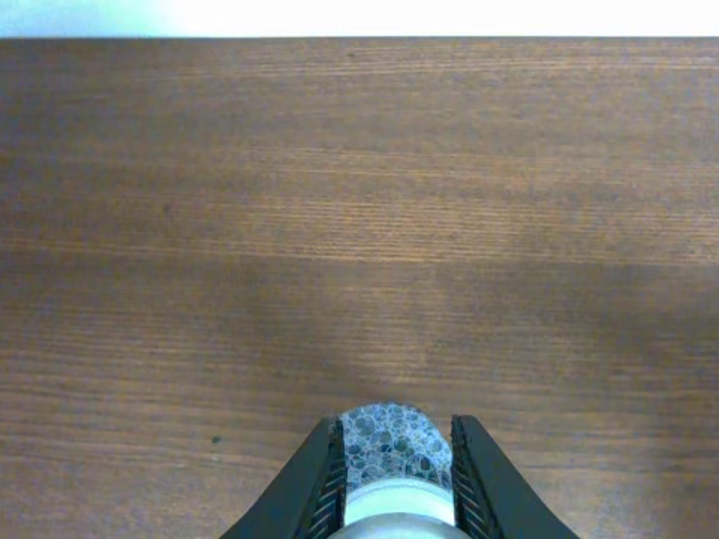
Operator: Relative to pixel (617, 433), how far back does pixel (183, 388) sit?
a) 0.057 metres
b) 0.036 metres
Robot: b
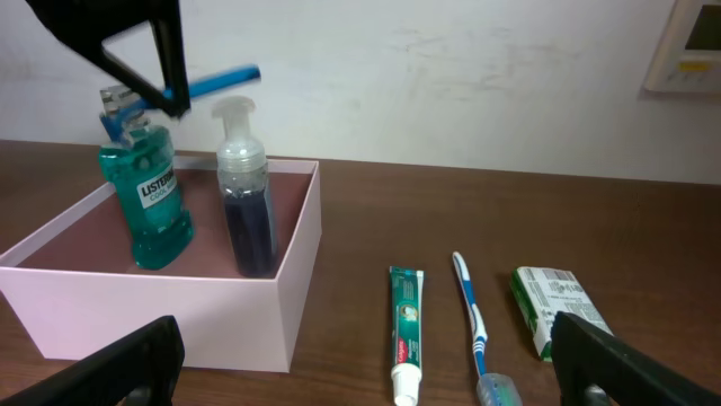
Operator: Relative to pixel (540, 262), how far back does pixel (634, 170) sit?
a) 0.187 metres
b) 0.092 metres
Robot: a
